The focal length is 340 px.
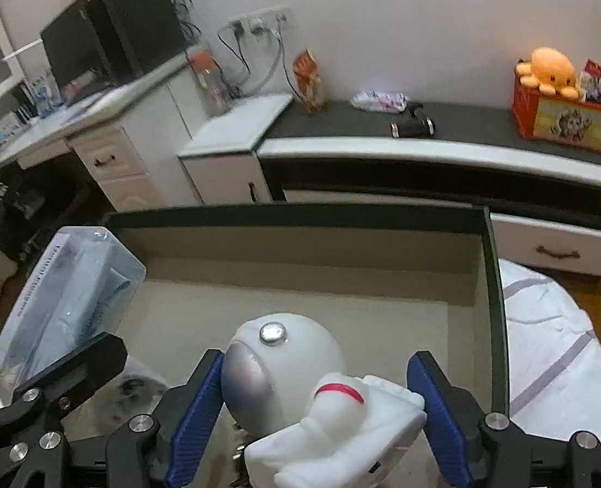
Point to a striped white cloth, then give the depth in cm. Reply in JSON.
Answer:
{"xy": [568, 345], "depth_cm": 14.3}

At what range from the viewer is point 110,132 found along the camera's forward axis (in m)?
0.869

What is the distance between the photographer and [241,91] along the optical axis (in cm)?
125.0

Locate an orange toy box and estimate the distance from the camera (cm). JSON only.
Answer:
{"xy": [563, 111], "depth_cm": 68.1}

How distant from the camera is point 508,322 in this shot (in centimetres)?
16.7

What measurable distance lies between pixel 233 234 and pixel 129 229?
10.0cm

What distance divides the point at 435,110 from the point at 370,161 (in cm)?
33.9

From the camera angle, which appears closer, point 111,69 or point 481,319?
point 481,319

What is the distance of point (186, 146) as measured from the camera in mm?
1107

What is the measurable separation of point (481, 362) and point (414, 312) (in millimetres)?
57

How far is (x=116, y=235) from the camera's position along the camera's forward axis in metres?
0.259

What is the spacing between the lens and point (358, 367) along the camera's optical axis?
0.173 m

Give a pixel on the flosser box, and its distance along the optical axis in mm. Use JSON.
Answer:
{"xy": [61, 302], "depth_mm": 109}

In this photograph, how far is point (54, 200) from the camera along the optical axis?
1.464m

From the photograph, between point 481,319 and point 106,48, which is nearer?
point 481,319

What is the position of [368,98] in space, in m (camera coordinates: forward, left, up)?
(1.058, -0.226, 0.498)

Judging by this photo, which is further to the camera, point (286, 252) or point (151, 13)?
point (151, 13)

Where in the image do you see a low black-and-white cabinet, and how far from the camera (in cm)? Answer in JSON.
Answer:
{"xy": [432, 155], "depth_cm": 81.0}

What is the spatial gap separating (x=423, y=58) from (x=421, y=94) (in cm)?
13.4

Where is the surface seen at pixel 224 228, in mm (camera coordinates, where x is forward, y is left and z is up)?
(223, 51, 11)

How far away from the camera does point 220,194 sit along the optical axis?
117.5cm
